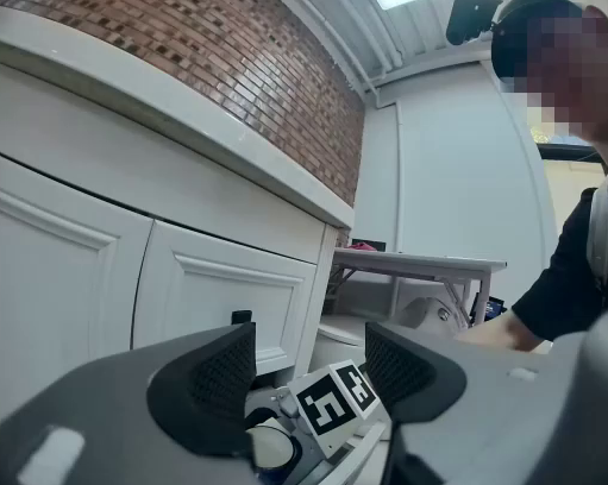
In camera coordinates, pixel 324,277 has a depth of 38 cm.
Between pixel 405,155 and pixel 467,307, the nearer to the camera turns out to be pixel 467,307.
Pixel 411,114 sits 135 cm from the camera.
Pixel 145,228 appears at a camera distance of 16 cm.
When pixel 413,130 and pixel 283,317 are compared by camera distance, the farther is pixel 413,130.
